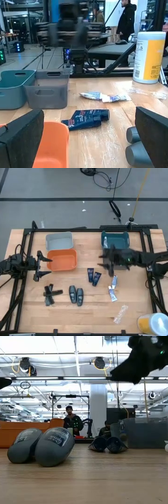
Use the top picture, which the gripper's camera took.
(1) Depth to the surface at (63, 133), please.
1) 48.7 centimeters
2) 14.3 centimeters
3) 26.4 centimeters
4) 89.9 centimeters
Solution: 3
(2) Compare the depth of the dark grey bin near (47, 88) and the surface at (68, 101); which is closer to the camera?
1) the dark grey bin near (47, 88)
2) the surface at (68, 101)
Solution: 1
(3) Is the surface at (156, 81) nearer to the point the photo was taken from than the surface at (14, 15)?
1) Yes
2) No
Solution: 1
